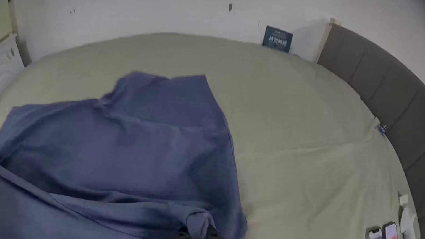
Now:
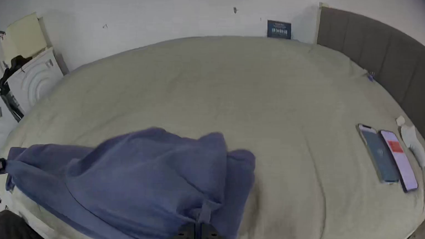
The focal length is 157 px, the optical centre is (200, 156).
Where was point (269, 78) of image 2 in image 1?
[278, 132]
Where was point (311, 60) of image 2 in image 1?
[319, 93]
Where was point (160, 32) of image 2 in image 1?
[139, 23]
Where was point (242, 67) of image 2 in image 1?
[241, 104]
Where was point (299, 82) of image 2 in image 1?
[313, 140]
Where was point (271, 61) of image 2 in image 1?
[276, 93]
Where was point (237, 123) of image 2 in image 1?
out of view
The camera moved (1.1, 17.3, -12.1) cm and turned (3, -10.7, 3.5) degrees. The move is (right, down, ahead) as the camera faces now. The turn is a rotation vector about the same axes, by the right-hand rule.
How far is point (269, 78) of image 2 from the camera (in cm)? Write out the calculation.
In image 1: (278, 132)
Lens distortion: too large to triangulate
Estimated depth ≈ 37.7 cm
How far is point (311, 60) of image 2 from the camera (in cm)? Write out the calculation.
In image 1: (319, 93)
Lens distortion: too large to triangulate
Estimated depth ≈ 47.0 cm
